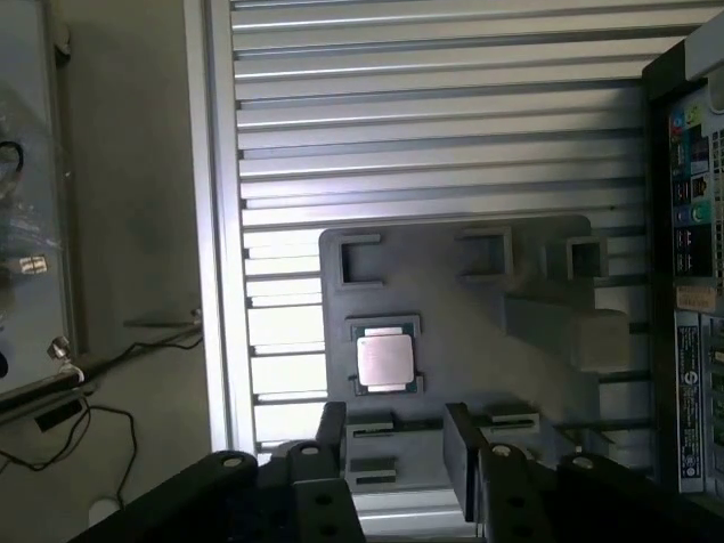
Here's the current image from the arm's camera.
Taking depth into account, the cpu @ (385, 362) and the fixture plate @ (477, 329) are 78 mm apart.
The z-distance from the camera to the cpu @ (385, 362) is 339 mm.
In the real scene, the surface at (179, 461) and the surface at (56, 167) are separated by 815 mm, point to point.
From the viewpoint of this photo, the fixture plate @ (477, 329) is 353 mm away.
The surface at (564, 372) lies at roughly 355 mm from the camera.
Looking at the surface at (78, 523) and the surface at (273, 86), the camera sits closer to the surface at (273, 86).
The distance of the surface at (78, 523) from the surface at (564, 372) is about 1415 mm.
